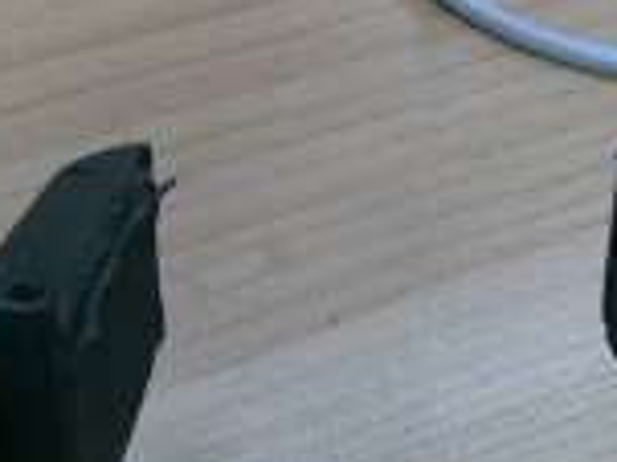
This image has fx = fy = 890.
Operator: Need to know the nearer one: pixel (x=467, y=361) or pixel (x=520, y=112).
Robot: pixel (x=467, y=361)
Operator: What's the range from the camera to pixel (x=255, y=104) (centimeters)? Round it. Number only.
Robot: 18
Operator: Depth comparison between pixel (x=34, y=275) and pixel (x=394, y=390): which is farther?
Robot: pixel (x=394, y=390)
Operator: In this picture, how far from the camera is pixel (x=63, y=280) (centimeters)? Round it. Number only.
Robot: 7
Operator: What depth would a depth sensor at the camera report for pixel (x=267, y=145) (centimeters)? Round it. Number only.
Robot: 18
